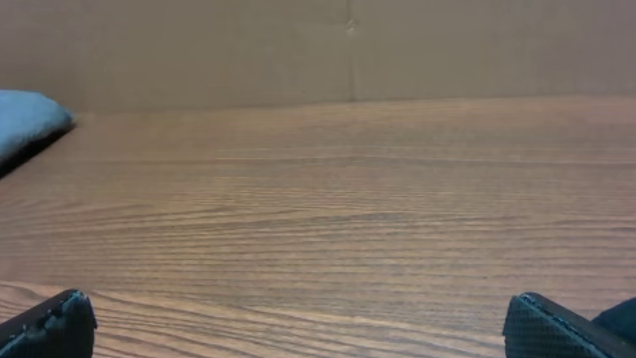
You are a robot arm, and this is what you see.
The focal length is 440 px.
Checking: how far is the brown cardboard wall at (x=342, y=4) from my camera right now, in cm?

roughly 55.9 centimeters

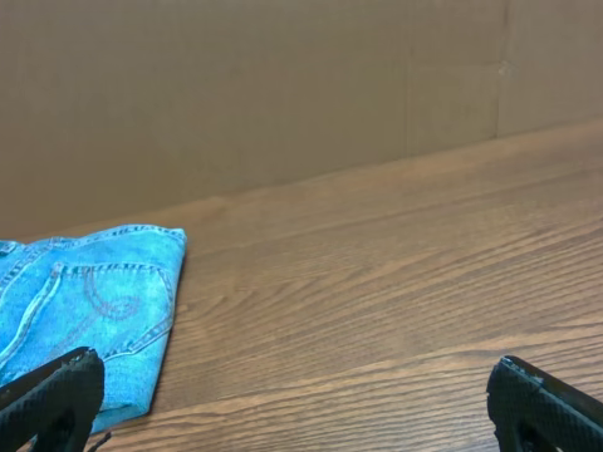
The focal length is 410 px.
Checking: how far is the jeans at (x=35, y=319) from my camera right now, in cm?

roughly 35.1 centimeters

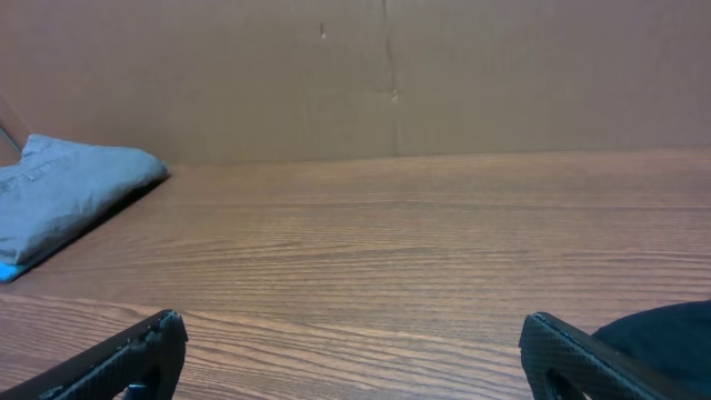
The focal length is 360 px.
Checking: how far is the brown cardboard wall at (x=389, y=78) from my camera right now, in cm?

roughly 56.9 centimeters

